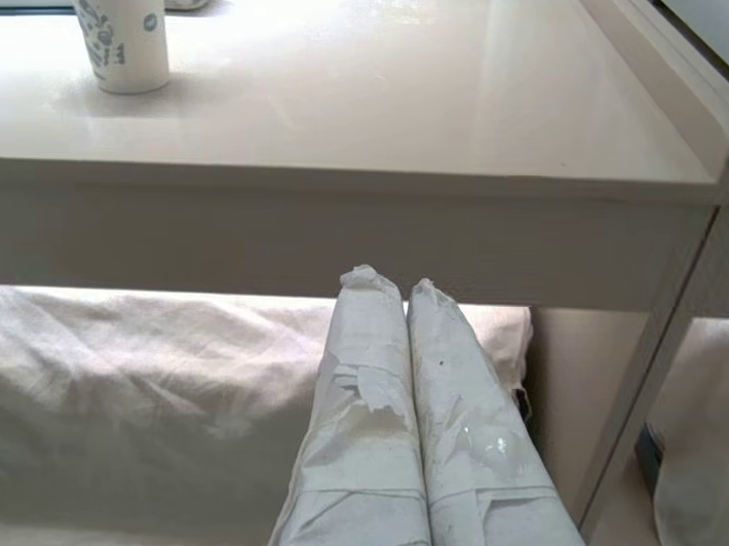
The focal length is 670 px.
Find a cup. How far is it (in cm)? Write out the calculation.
Location: (136, 53)
Edges: (84, 37), (165, 31)
Span in the image = sqrt((165 - 84)^2 + (37 - 31)^2) = 81 px
Real span: about 5.4 cm
Distance = focal length * real span / span in the image = 670 * 5.4 / 81 = 44.7 cm
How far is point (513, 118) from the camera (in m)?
0.452
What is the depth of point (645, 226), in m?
0.421
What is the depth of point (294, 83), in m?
0.496
